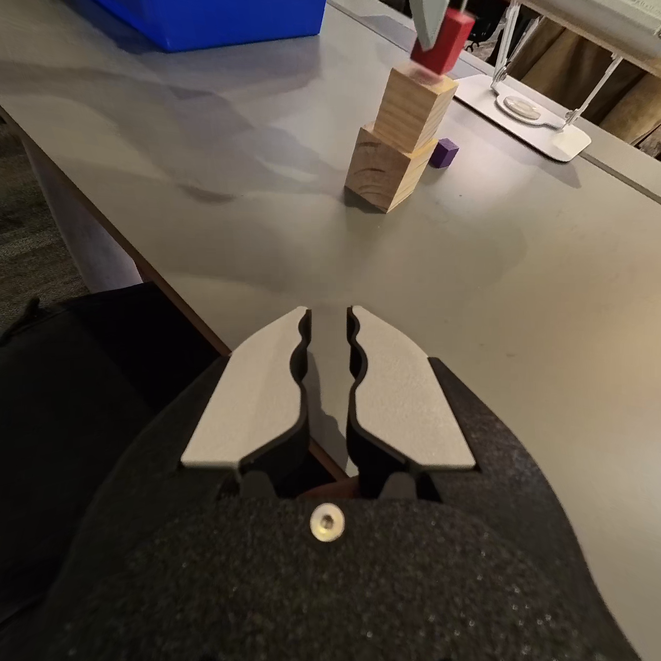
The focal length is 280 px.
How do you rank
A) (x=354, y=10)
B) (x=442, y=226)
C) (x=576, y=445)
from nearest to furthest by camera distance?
(x=576, y=445) < (x=442, y=226) < (x=354, y=10)

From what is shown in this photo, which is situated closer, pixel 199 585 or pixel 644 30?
pixel 199 585

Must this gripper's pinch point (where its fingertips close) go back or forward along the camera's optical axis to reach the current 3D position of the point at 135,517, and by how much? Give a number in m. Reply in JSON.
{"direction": "back", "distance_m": 0.090}

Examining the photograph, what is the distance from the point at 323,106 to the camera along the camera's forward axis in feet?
1.09

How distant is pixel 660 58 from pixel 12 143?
1943 millimetres

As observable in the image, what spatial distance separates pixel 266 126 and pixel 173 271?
0.20 m

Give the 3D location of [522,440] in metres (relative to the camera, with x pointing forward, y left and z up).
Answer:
(0.173, -0.120, -0.069)

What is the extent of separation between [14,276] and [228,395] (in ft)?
4.30

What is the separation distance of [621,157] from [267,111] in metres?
0.57

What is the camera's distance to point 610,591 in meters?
0.14

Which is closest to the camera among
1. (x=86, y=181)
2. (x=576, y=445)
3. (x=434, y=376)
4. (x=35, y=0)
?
(x=434, y=376)

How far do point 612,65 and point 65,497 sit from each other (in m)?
0.70

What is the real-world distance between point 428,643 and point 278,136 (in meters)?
0.35

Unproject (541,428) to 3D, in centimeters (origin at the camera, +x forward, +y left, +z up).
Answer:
(18.0, -13.7, -6.3)

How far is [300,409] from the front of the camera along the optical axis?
0.247 feet

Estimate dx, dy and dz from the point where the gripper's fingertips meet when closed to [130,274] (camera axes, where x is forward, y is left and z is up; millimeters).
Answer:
(424, 409, 104)

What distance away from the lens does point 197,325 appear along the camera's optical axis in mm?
173

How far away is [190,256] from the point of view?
0.19m

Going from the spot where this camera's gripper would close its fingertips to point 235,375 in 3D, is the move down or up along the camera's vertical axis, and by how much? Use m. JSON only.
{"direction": "down", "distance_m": 0.024}

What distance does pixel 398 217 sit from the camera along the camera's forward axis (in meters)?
0.26

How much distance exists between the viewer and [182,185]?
21.9 centimetres

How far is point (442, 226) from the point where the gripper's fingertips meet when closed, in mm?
187

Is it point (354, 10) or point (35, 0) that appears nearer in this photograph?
point (35, 0)

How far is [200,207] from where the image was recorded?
0.21 m

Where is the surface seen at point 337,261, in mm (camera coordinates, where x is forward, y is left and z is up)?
(215, -6, 54)

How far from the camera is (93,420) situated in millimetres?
243

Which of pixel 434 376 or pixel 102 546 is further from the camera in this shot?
pixel 434 376
